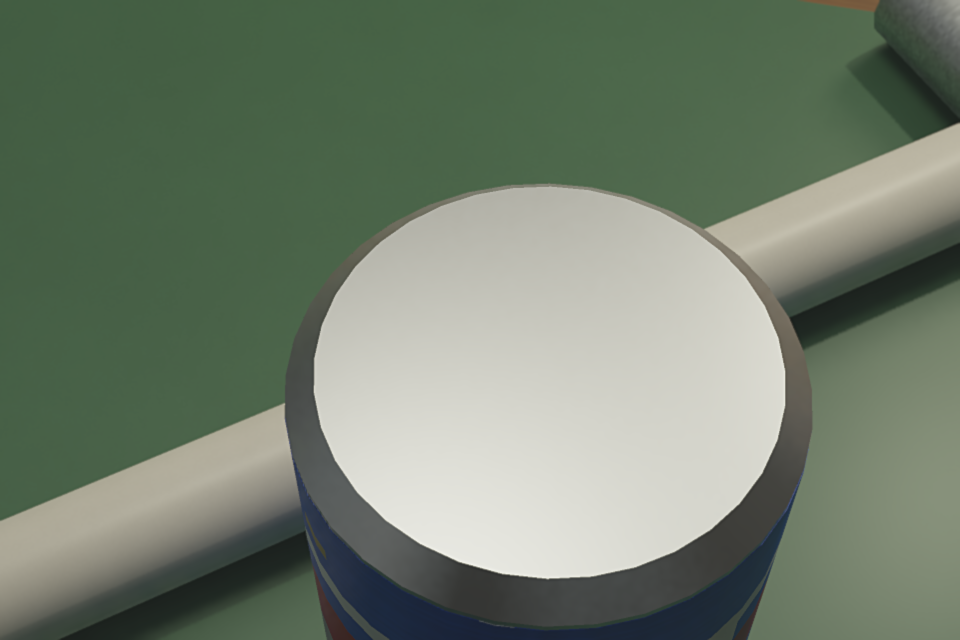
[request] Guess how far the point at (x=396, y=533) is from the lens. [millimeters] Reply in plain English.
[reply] Looking through the camera, the point at (x=396, y=533) is about 177 millimeters away.
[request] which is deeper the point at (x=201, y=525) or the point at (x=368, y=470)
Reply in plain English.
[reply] Comparing how far the point at (x=201, y=525) and the point at (x=368, y=470) are from the camera, the farther is the point at (x=201, y=525).
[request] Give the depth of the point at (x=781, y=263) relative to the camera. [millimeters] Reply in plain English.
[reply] In camera coordinates, the point at (x=781, y=263) has a depth of 324 millimeters.
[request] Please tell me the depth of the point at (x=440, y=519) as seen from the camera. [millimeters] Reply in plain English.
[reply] Seen from the camera, the point at (x=440, y=519) lies at a depth of 177 millimeters.
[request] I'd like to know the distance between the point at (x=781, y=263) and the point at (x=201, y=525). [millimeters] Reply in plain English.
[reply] In the real scene, the point at (x=781, y=263) and the point at (x=201, y=525) are separated by 131 millimeters, point to point.
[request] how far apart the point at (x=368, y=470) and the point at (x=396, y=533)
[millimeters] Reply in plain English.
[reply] The estimated distance from the point at (x=396, y=533) to the point at (x=368, y=470) is 9 millimeters.
